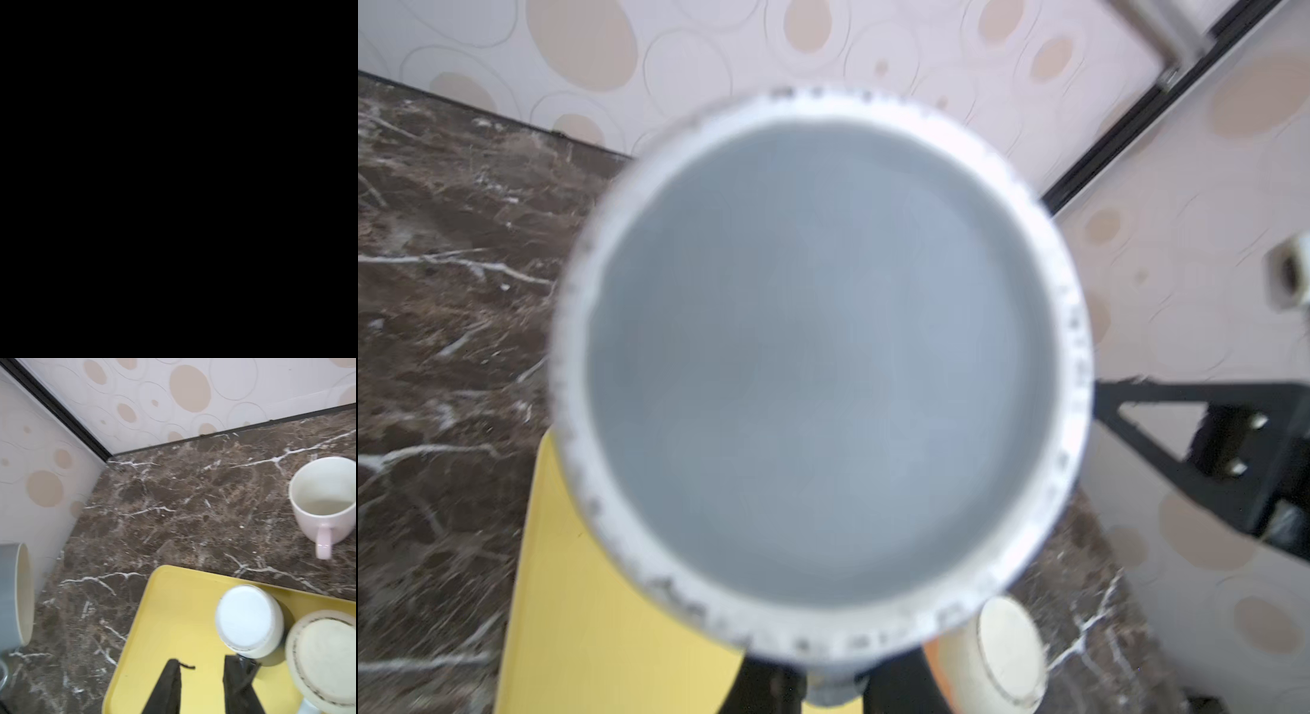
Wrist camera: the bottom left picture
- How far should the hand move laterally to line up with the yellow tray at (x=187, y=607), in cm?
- 2.3 centimeters left.
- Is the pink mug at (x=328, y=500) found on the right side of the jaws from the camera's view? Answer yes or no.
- Yes.
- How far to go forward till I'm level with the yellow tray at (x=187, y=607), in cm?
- 24.2 centimeters.
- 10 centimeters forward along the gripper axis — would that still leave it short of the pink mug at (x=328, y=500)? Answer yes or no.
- Yes.
